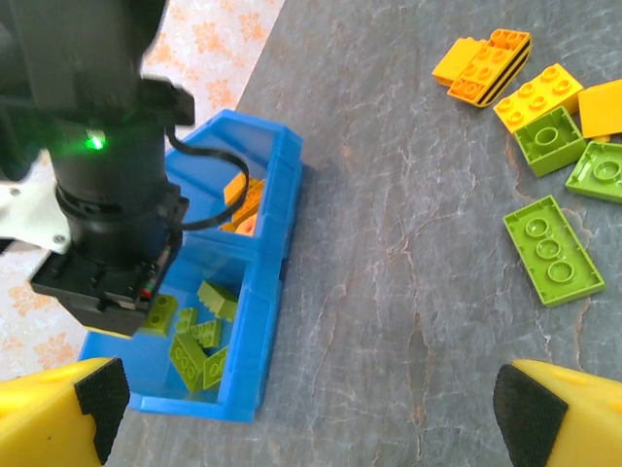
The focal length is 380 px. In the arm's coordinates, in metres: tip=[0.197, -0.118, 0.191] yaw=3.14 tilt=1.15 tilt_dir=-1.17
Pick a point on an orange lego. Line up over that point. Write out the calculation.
Orange lego: pixel (554, 88)
Spot straight below the gripper: (538, 425)
Offset right in the picture ~ 0.075 m
Offset up in the picture ~ 0.197 m
Picture right, in the arm's axes = (cos(yaw), sin(yaw)) = (cos(3.14), sin(3.14)) = (-1.000, 0.002)
Picture up, in the arm's axes = (-sin(yaw), cos(yaw)) = (-0.002, -1.000)
Move = offset right * picture right + offset up * picture up = 0.075 * (-1.000, 0.002) + 0.197 * (-0.002, -1.000) = (-0.075, -0.197) m
Goal = tip + move = (0.197, -0.118) + (-0.075, -0.197) = (0.122, -0.315) m
Length of the move = sqrt((-0.075)**2 + (-0.197)**2) = 0.211 m
Lined up already (within 0.02 m)? 0.211 >= 0.02, so no
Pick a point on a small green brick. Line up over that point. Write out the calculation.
Small green brick: pixel (187, 355)
Spot straight below the gripper: (538, 425)
Offset right in the picture ~ -0.341 m
Offset up in the picture ~ 0.092 m
Picture right, in the arm's axes = (cos(yaw), sin(yaw)) = (cos(3.14), sin(3.14)) = (-1.000, 0.002)
Picture up, in the arm's axes = (-sin(yaw), cos(yaw)) = (-0.002, -1.000)
Move = offset right * picture right + offset up * picture up = -0.341 * (-1.000, 0.002) + 0.092 * (-0.002, -1.000) = (0.341, -0.093) m
Goal = tip + move = (0.197, -0.118) + (0.341, -0.093) = (0.538, -0.211) m
Length of the move = sqrt(0.341**2 + (-0.093)**2) = 0.353 m
Lined up already (within 0.02 m)? 0.353 >= 0.02, so no
